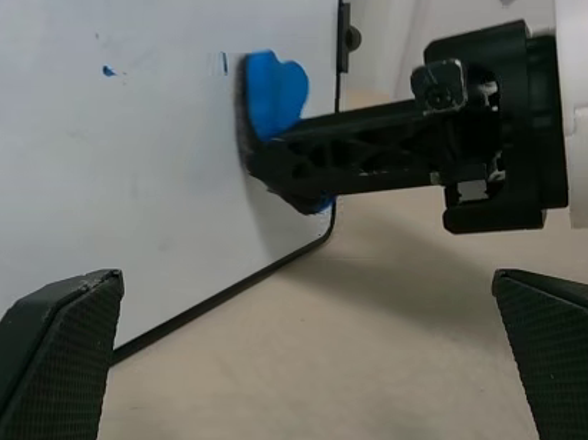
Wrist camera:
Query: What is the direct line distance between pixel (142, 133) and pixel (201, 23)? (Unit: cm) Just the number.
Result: 3.9
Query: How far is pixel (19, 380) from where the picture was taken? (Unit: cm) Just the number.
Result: 6.2
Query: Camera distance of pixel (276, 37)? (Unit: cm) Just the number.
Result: 19.9
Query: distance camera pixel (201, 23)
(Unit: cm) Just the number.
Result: 16.9
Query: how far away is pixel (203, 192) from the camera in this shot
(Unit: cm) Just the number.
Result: 18.5
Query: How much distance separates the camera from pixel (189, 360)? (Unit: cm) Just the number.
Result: 18.1
